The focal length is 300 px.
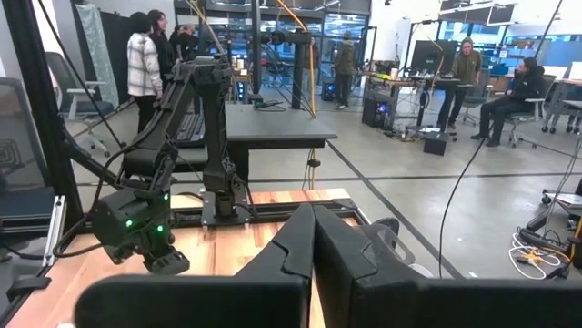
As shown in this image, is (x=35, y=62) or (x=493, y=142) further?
(x=493, y=142)

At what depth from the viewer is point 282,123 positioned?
126.2 cm

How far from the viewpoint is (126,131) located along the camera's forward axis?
3638mm

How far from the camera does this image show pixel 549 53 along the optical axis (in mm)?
4808

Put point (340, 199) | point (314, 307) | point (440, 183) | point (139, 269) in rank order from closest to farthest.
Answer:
point (314, 307) < point (139, 269) < point (340, 199) < point (440, 183)

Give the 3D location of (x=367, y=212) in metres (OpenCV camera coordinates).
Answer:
(0.682, 0.406, 2.530)

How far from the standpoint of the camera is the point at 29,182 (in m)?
1.565

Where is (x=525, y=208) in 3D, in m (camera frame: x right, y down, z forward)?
(2.252, 0.405, 2.769)

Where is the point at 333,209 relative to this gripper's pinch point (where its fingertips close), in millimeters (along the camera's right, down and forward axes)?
(120, 109, 753)

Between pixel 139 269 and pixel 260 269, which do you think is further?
pixel 139 269

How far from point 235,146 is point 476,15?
5605 mm

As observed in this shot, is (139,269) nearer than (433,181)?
Yes

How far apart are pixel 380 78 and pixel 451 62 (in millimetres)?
1072

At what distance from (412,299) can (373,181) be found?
3.223 metres

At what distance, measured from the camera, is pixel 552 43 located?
15.632 feet

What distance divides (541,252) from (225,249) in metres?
2.434

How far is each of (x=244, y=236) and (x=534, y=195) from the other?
3.545m

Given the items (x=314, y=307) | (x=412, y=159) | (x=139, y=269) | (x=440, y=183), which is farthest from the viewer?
(x=412, y=159)

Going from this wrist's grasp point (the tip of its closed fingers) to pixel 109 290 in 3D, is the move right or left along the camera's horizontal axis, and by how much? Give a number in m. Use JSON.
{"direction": "left", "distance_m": 0.031}

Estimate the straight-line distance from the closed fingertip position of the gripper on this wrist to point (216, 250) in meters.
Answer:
0.631

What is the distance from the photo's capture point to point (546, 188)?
3223 mm

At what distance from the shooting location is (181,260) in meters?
0.524

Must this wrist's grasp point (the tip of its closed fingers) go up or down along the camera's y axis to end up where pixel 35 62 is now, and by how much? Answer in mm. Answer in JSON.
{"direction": "up", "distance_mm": 217}

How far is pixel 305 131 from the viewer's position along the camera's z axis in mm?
1159

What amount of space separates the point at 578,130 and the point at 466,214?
449.8 cm

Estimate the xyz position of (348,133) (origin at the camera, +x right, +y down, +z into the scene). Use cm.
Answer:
(97.6, -51.9, 478.0)

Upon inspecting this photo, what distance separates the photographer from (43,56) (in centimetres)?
57.2
